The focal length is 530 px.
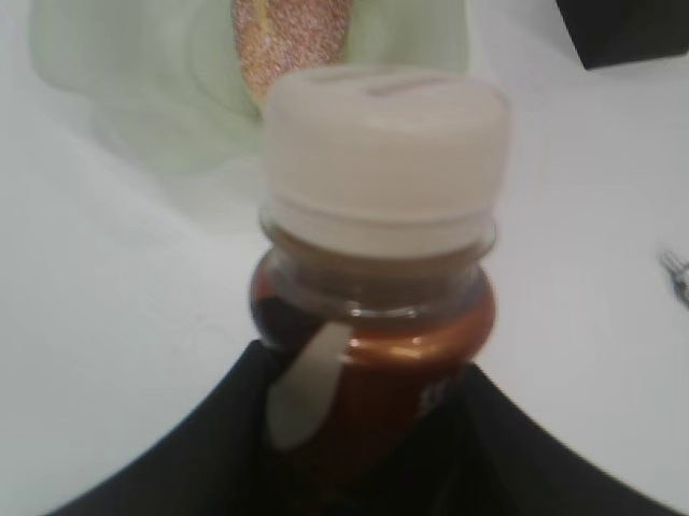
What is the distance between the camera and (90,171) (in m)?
0.280

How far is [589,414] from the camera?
0.256m

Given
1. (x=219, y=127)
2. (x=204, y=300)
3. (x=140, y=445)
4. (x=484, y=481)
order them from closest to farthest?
(x=484, y=481)
(x=140, y=445)
(x=204, y=300)
(x=219, y=127)

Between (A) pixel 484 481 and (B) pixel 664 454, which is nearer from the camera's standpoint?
(A) pixel 484 481

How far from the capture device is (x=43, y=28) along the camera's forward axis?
0.244m

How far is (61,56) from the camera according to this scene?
0.802ft

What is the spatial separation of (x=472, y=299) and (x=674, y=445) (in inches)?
4.55

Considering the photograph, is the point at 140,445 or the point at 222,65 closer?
the point at 140,445

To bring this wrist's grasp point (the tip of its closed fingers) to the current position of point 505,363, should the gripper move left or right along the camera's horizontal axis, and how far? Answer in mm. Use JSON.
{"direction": "right", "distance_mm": 76}

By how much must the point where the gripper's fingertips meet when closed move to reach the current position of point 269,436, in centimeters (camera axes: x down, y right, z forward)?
(0.6, -1.7, -1.8)

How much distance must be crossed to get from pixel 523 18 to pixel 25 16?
29.7cm

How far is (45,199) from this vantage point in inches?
10.75

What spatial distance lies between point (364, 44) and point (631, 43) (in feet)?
0.505

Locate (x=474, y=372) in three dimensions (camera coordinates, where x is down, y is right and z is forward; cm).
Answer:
(2.5, 2.4, 10.0)

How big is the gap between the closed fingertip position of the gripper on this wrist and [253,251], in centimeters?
16.2

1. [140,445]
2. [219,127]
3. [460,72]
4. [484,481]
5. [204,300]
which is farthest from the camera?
[460,72]

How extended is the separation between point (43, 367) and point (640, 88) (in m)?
0.358

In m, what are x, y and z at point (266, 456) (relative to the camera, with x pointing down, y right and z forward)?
(0.041, -0.015, 0.101)

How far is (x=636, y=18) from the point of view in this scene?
287 millimetres

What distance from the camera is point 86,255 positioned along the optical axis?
0.869 feet

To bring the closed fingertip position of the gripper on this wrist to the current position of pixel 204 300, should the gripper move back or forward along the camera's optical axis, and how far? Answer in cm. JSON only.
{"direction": "forward", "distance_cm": 14.1}

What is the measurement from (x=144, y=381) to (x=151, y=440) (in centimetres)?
2.6

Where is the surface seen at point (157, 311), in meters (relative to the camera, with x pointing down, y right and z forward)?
(0.034, -0.091, 0.258)

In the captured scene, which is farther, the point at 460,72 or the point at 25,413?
the point at 460,72

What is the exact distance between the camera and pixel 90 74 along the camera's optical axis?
0.819ft

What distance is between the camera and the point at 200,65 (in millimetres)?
302

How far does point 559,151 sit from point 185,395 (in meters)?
0.238
